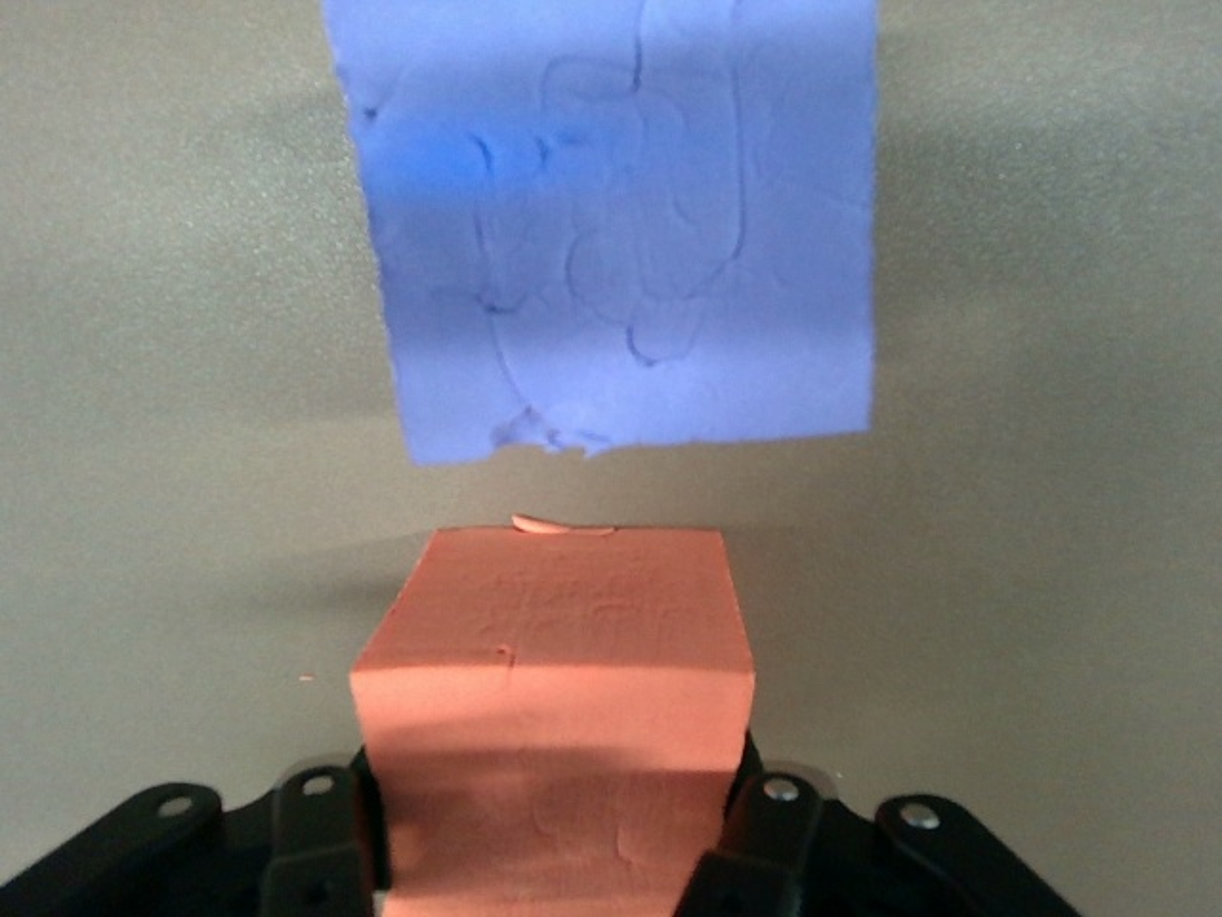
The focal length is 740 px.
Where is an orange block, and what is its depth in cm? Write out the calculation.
Location: (554, 686)
Edges: (361, 723), (745, 723)
Span in pixels = 745 - 361 = 384 px
Real span ≈ 6.0 cm
Depth = focal length × real span / span in pixels = 740 × 6.0 / 384 = 11.6 cm
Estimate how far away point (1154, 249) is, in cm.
14.4
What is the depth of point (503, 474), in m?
0.161
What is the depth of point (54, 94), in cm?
13.6
